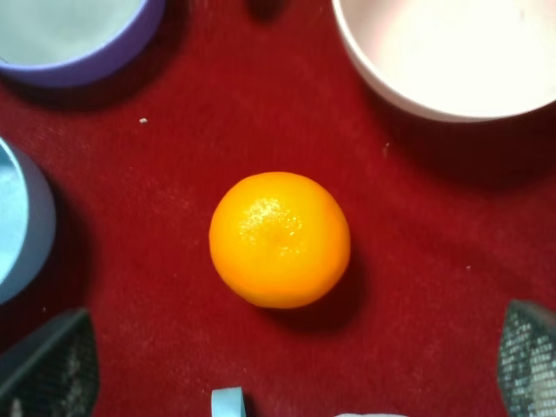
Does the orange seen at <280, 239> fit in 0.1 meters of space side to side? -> Yes.
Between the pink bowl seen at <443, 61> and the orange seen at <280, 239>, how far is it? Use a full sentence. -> Between the orange seen at <280, 239> and the pink bowl seen at <443, 61>, the distance is 0.173 meters.
